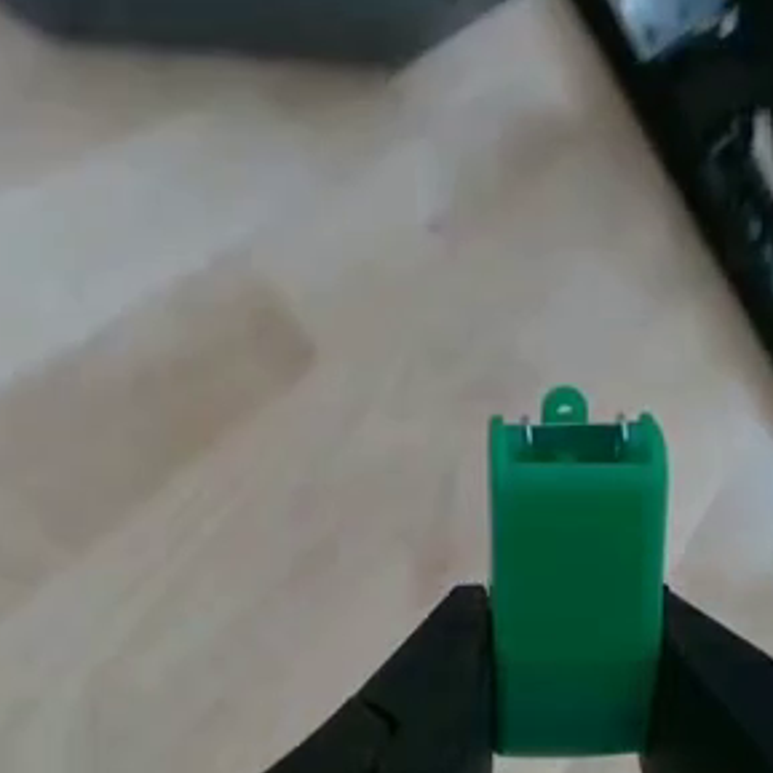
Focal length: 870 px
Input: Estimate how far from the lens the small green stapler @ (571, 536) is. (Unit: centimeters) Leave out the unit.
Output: 8.6
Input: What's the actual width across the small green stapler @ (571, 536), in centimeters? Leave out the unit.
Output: 1.8
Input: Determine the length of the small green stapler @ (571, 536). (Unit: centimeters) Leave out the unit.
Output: 3.9
